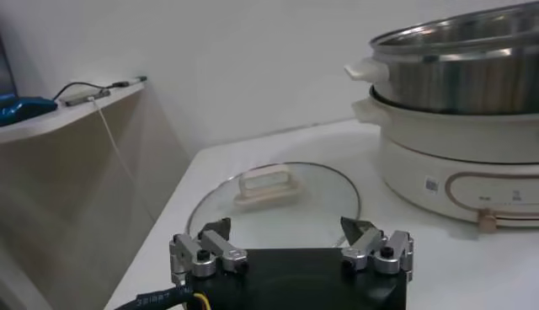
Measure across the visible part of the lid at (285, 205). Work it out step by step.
True span ≈ 28.6 cm
Endpoints: (197, 205), (360, 205)
Apparent span = 360 - 197 = 163 px
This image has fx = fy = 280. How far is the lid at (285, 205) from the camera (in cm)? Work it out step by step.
Distance from the camera = focal length · true span / apparent span = 280 · 28.6 / 163 = 49.1 cm
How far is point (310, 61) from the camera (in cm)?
68.7
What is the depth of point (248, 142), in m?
0.744
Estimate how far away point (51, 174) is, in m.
0.837
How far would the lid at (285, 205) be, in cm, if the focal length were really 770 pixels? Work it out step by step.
Distance from the camera = focal length · true span / apparent span = 770 · 28.6 / 163 = 135.1 cm
